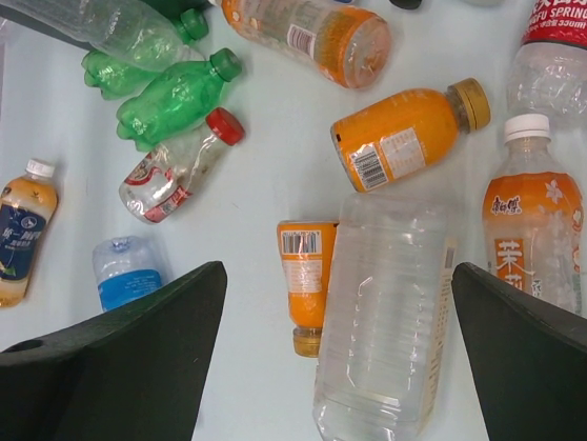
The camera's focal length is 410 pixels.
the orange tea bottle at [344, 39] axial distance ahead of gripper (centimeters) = 24.3
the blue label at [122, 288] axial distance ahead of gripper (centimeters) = 14.0
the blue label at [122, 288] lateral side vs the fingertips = left
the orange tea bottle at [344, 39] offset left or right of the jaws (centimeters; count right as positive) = +0.4
